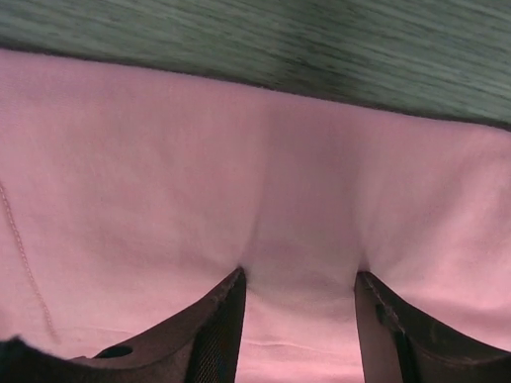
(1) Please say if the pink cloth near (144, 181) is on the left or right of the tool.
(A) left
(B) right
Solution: A
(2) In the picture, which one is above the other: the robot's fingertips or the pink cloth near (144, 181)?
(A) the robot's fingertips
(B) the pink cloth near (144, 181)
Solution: B
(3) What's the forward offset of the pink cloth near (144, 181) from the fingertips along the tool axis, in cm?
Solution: 1.2 centimetres
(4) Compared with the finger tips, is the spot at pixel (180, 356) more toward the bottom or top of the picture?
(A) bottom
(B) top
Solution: A
